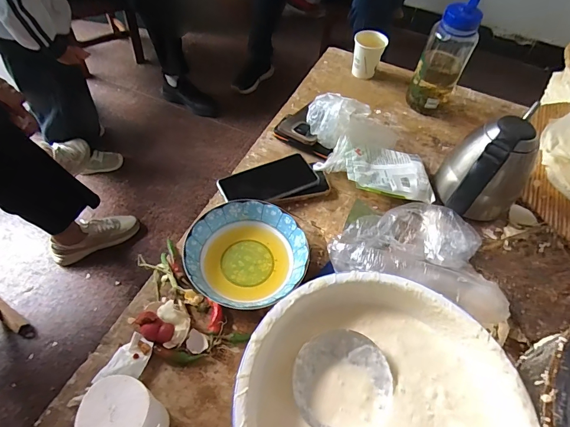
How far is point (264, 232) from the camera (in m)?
0.519
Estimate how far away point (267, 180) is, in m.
0.633
